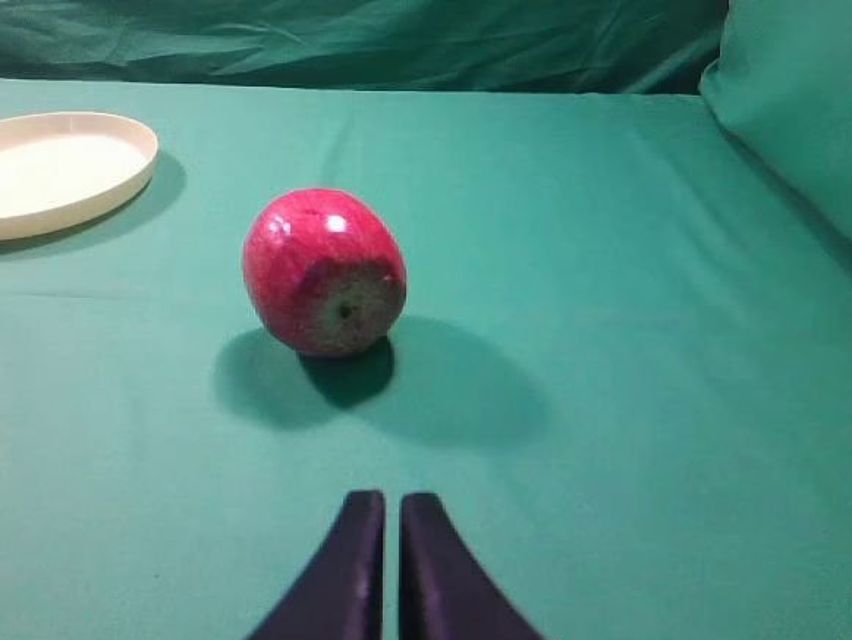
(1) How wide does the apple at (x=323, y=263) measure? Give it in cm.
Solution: 7.2 centimetres.
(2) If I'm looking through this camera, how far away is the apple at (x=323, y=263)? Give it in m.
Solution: 0.320 metres.
